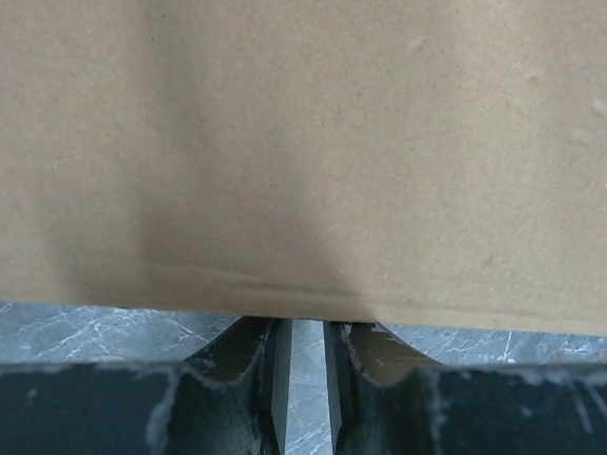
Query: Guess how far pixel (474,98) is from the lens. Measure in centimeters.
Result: 12.1
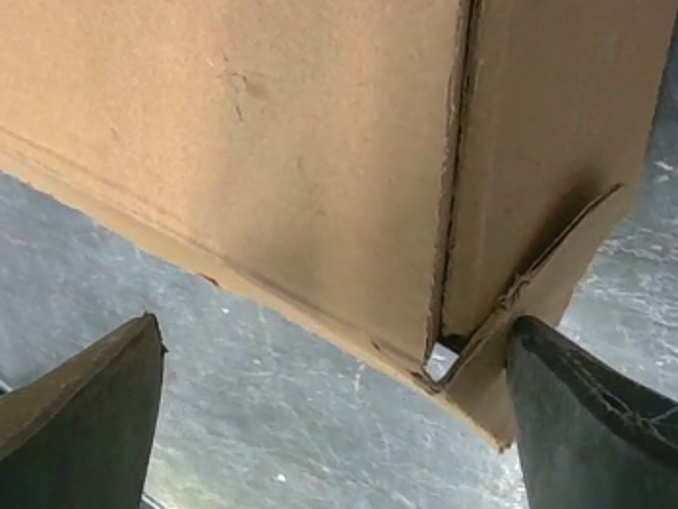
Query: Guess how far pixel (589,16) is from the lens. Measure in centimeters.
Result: 11.8
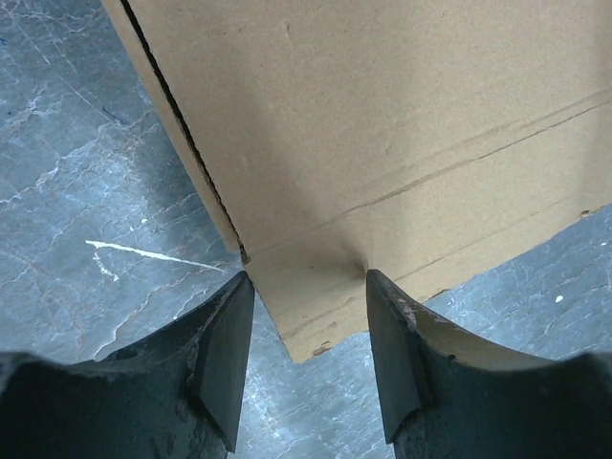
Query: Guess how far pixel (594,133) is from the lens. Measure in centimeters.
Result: 15.3
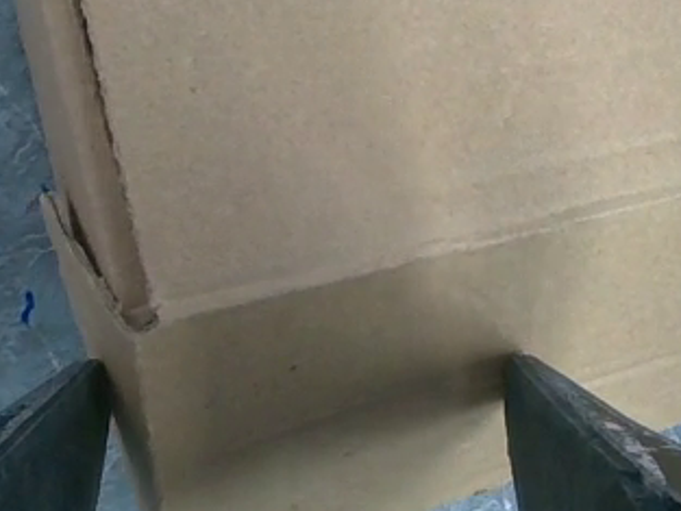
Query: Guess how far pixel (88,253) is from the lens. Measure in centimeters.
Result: 13.2
